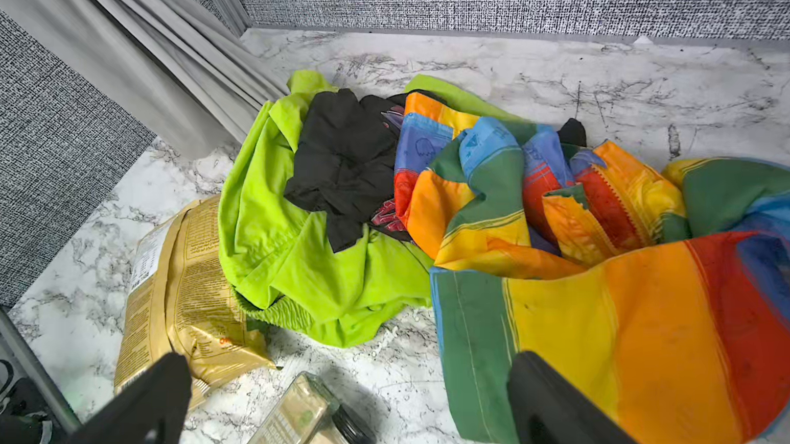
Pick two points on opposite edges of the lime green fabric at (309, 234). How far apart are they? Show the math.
Actual size ≈ 26.4 cm
Edge pixels: (251, 129), (367, 340)
Size in the image = √((367 - 251)² + (340 - 129)²) = 241 px
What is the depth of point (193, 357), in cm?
35.7
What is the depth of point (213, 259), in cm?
41.2
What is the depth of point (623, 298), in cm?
19.3
